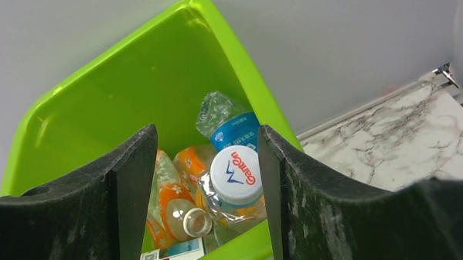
Name the object, the white cap at [235, 171] or the bottle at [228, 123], that is farther from the gripper's fingertips.
A: the bottle B: the white cap
-> A
As the image shows it, is the bottle left or right of the bin at [154, 78]?
A: left B: right
-> B
Is the bin at [154, 78] located up or down from the white cap at [235, 171], as seen in the picture?
A: up B: down
-> A
To reach the white cap at [235, 171], which is stationary, would the bin at [154, 78] move closer to the camera or farther from the camera?
A: farther B: closer
-> B
